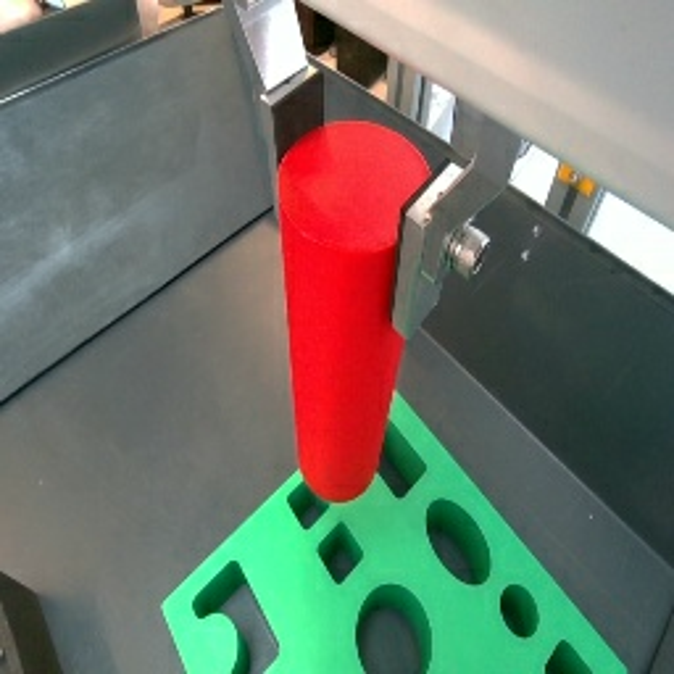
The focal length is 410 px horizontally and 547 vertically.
Estimate the camera's range to the surface at (227, 477). 0.394 metres
The surface at (614, 377) from the surface at (367, 575), distance? 0.235 metres
I need to know if the cylinder located at (338, 369) is closer than 0.4 metres to the camera. Answer yes or no. If it isn't there, say "missing". yes
